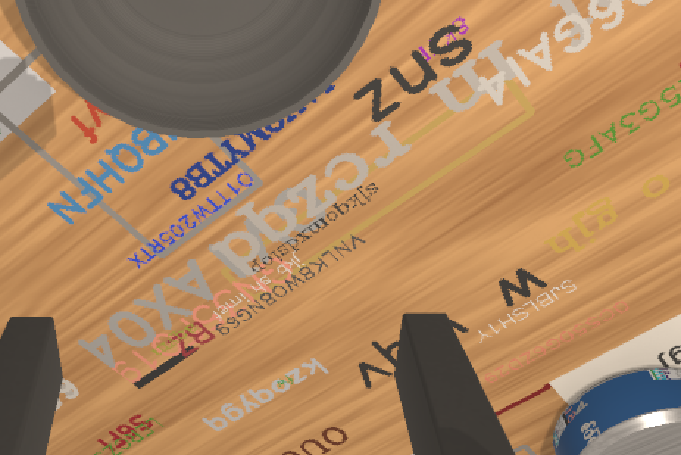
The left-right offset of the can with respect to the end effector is 19cm right.
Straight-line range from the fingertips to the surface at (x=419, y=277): 29cm.
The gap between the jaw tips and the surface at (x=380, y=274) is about 28cm.
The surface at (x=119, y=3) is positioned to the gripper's left.
